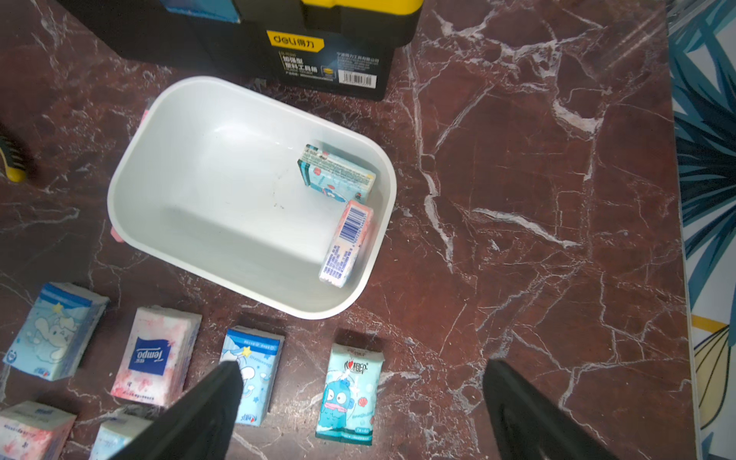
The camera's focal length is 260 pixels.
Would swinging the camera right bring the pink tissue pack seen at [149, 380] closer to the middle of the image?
No.
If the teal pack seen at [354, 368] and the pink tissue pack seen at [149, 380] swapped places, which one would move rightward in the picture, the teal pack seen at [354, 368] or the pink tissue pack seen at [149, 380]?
The pink tissue pack.
